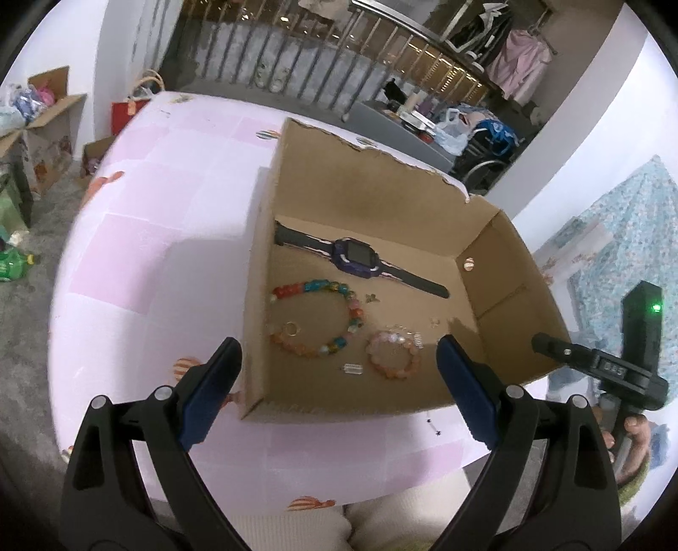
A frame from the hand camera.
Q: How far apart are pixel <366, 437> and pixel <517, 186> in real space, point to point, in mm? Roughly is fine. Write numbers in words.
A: one thousand five hundred thirteen millimetres
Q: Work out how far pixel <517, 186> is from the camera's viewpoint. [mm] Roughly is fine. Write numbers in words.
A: one thousand one hundred seventy millimetres
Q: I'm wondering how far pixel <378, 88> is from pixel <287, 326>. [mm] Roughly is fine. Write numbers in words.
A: two thousand three hundred fifty-one millimetres
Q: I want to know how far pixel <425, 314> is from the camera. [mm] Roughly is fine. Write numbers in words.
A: two hundred eighty-seven millimetres
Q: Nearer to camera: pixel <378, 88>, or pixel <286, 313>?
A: pixel <286, 313>
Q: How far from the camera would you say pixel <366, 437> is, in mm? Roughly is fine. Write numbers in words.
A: one hundred eighty-one millimetres
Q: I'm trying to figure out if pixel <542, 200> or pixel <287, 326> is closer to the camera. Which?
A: pixel <287, 326>
